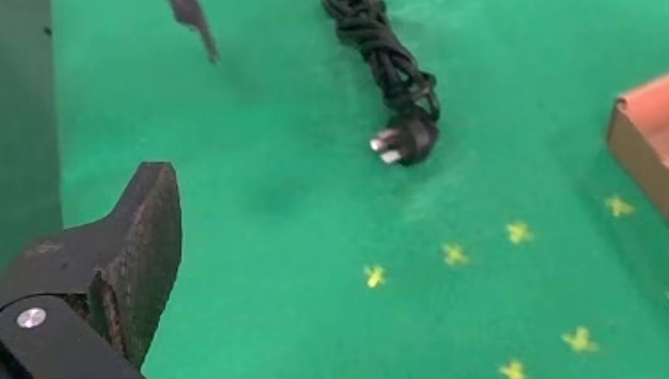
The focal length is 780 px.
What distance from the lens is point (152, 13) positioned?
2.072 ft

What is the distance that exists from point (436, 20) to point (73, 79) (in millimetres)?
281

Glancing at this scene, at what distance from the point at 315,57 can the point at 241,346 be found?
9.20 inches

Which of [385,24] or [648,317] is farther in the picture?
[385,24]

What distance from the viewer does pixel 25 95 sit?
1.533 m

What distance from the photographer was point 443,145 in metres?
0.528

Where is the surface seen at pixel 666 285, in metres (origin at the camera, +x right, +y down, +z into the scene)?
(0.198, 0.057, 0.455)

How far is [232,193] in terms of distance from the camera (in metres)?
0.519

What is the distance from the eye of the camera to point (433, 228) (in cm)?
49.1

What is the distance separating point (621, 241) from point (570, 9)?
0.214 meters

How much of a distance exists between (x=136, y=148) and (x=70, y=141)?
5.0 cm

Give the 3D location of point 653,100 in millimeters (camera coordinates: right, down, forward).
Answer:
(208, -58, 490)

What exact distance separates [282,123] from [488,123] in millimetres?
145

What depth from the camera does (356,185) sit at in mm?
515

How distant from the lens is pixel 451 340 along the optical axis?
0.446 m

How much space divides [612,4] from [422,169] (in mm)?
225

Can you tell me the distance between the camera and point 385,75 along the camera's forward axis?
543mm

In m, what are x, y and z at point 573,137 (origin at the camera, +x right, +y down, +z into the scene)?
(0.165, -0.036, 0.524)

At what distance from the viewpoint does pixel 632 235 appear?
0.475m
